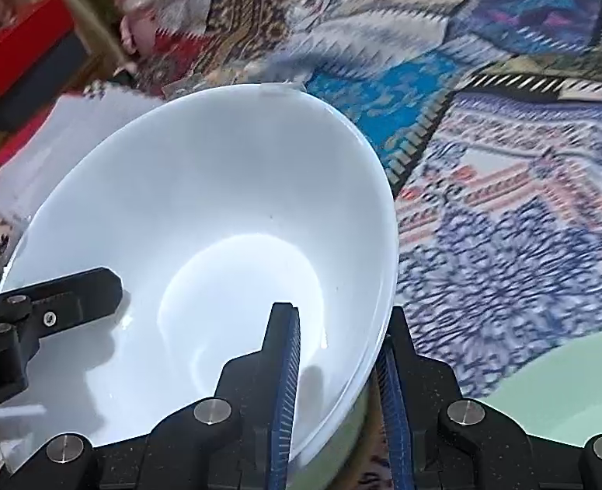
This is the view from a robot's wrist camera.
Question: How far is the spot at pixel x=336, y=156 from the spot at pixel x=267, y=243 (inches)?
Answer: 1.8 inches.

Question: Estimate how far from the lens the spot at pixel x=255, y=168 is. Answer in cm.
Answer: 16.7 centimeters.

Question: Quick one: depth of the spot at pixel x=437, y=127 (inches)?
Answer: 13.5 inches.

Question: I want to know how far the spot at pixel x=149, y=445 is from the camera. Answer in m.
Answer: 0.070 meters.

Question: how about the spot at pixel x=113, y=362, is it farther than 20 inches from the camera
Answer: No.

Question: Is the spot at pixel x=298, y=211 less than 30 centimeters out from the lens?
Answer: Yes.

